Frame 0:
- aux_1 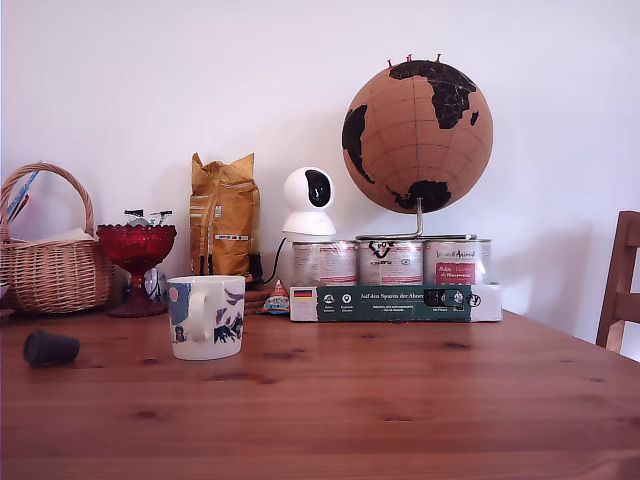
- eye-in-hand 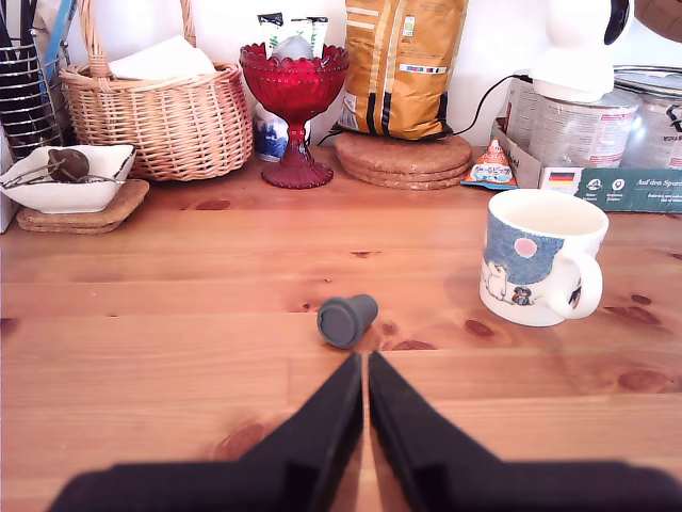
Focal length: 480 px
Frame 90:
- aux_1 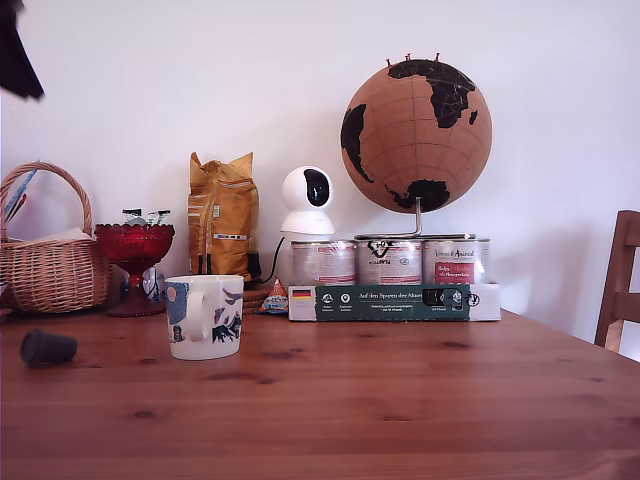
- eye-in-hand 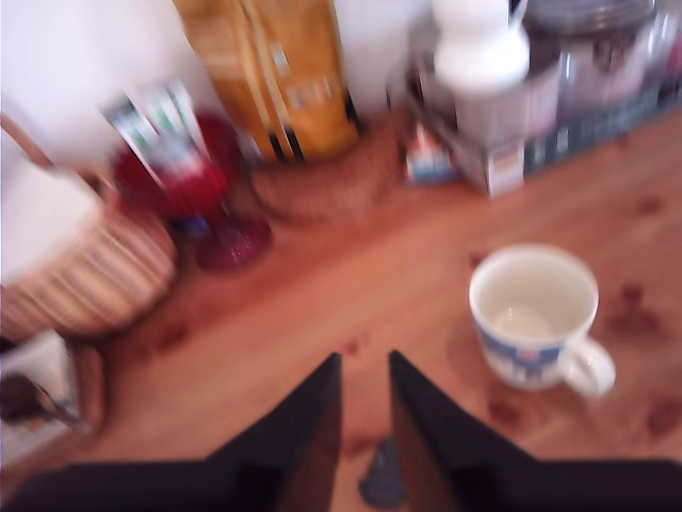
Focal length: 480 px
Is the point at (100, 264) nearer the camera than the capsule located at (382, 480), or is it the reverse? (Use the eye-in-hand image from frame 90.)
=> Of the point at (100, 264) and the capsule located at (382, 480), the shallower in depth is the capsule located at (382, 480).
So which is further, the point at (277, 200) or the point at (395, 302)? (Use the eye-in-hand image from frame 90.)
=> Ranking the point at (277, 200) and the point at (395, 302) by depth, the farther comes out as the point at (277, 200).
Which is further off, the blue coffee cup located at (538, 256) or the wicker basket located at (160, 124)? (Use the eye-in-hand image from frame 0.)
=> From the camera's viewpoint, the farther of the blue coffee cup located at (538, 256) and the wicker basket located at (160, 124) is the wicker basket.
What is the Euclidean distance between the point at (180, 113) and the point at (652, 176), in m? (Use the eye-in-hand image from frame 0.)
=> The point at (652, 176) lies at a distance from the point at (180, 113) of about 0.551 m.
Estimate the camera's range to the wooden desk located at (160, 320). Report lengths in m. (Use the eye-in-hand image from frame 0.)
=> The camera is separated from the wooden desk located at (160, 320) by 0.379 m.
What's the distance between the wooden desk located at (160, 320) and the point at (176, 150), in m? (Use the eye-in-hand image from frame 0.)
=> The wooden desk located at (160, 320) and the point at (176, 150) sit about 0.265 m from each other.
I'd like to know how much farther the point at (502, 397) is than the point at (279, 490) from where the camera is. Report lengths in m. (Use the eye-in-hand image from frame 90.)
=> The distance from the camera to the point at (502, 397) exceeds that to the point at (279, 490) by 0.323 m.
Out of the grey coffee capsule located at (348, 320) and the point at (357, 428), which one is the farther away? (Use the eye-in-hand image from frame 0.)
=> Between the point at (357, 428) and the grey coffee capsule located at (348, 320), the one that lies farther from the camera is the grey coffee capsule located at (348, 320).
